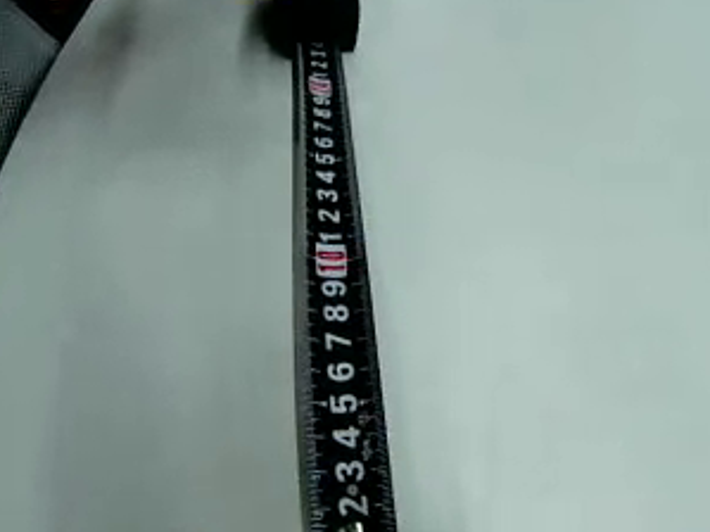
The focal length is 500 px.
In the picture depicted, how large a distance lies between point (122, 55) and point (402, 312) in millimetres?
242

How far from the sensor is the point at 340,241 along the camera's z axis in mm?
171

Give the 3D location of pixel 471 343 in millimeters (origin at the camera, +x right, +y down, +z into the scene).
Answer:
(38, 25, 160)

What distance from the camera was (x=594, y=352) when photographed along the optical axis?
6.08 inches

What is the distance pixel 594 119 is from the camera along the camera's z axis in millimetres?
210

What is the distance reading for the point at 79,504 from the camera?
0.14m

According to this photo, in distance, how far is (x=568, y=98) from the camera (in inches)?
8.56

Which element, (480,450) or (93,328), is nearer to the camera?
(480,450)

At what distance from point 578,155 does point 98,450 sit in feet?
0.73

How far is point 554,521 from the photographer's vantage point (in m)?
0.13

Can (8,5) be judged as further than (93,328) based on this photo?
Yes

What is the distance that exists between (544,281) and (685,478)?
86 mm

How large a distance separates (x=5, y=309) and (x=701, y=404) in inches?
11.04

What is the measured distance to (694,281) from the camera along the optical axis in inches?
6.47

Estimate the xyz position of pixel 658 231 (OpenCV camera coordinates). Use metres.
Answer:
(0.123, -0.016, 0.177)

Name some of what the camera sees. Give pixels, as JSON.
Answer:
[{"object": "blade", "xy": [333, 345]}]

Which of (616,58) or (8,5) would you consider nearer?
(616,58)

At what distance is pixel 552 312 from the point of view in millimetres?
163
